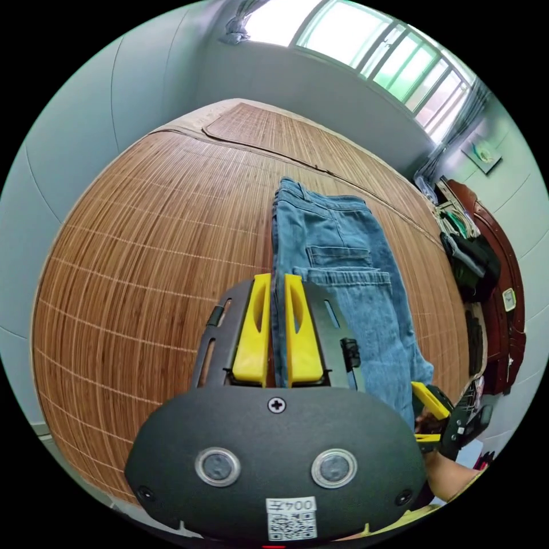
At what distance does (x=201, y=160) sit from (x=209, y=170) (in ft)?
0.140

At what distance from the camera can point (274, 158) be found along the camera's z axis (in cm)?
31.5

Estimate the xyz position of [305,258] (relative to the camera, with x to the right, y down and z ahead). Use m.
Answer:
(0.036, -0.027, 0.203)

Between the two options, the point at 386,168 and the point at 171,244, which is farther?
the point at 386,168

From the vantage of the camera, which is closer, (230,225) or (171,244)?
(171,244)

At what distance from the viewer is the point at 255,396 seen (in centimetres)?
4.8

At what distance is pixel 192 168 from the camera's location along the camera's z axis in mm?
227

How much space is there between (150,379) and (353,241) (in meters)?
0.328

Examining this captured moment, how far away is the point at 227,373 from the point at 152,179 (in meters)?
0.306

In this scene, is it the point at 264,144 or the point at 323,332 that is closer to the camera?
the point at 323,332

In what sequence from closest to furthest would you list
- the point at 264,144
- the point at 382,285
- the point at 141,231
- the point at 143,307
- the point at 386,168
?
the point at 143,307 < the point at 141,231 < the point at 382,285 < the point at 264,144 < the point at 386,168

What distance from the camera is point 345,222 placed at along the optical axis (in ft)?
0.865

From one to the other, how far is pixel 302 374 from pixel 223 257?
163 millimetres

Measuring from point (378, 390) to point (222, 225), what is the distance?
1.039 ft

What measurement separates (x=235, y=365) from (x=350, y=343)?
0.056 meters

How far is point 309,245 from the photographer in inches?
8.41

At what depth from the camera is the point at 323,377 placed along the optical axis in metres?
0.062

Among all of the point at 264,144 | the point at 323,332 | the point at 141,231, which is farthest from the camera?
the point at 264,144

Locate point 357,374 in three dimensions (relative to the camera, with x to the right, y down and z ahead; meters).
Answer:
(0.037, 0.044, 0.062)

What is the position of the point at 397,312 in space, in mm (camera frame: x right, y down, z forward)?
(210, 57, 233)

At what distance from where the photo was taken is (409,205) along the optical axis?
579mm

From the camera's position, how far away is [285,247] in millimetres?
183

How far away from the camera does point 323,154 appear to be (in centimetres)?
42.7
